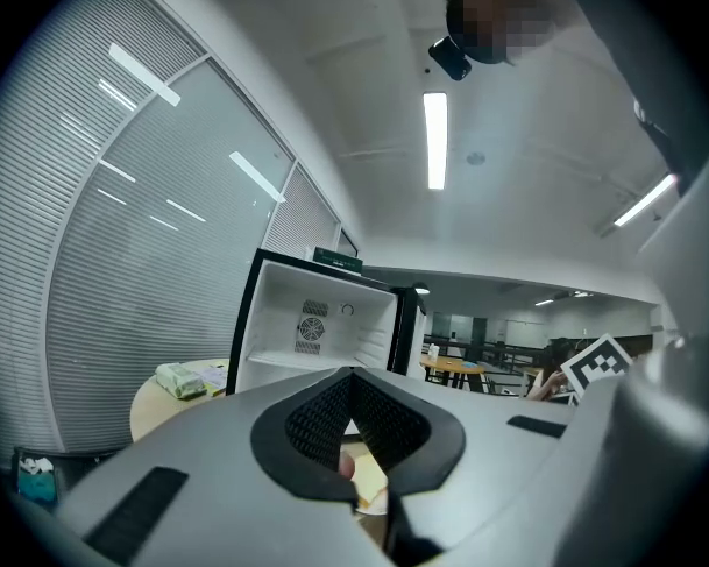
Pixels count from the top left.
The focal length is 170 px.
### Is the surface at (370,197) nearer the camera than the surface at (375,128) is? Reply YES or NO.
NO.

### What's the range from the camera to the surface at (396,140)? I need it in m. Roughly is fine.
1.9 m.

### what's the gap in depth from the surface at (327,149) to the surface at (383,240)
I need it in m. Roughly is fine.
1.4 m.

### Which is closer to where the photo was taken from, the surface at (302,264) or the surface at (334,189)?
The surface at (302,264).

